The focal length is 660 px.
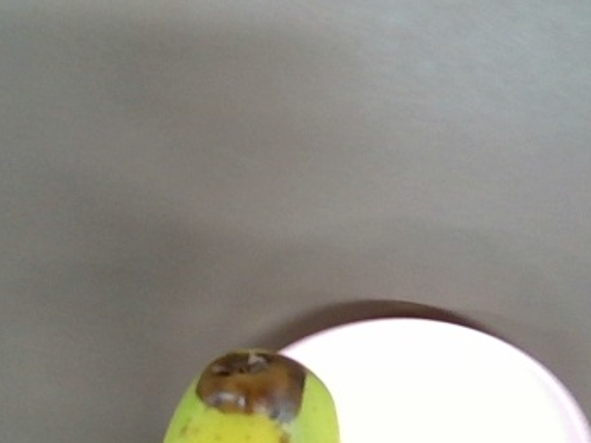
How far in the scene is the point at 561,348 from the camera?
0.323 m

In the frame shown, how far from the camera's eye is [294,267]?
317 millimetres

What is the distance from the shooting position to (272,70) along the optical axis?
0.295 m

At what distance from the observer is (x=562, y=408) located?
0.314 m

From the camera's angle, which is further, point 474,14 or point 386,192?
point 386,192

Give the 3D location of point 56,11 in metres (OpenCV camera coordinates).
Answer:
(-0.105, -0.092, 0.292)

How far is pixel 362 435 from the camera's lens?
13.04 inches

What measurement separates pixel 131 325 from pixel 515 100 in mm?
211

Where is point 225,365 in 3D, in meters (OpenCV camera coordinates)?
(-0.015, 0.030, 0.135)

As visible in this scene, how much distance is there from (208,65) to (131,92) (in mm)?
37

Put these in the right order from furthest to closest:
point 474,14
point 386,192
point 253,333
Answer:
point 253,333 → point 386,192 → point 474,14

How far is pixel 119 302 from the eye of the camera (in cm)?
32.6

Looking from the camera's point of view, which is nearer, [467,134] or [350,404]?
[467,134]

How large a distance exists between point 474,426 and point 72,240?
0.726 feet

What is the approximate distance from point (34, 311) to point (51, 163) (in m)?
0.077

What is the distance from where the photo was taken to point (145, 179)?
30.9 cm

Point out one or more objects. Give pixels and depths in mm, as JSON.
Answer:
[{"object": "pink plate", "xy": [461, 438], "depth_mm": 330}]

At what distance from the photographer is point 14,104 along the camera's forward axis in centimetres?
30.3
